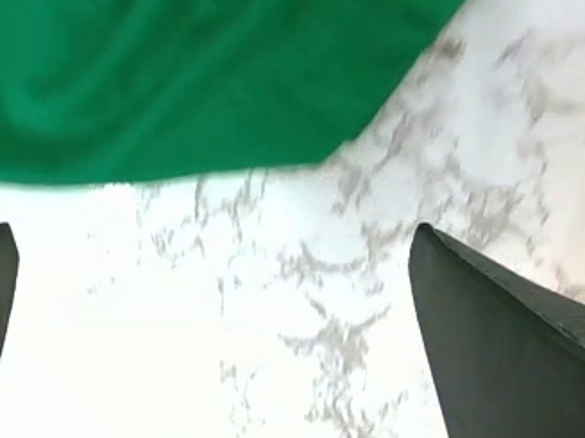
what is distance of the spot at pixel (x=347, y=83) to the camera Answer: 227 mm
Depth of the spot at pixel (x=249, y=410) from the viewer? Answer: 278 mm
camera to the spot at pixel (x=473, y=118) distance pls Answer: 230 mm
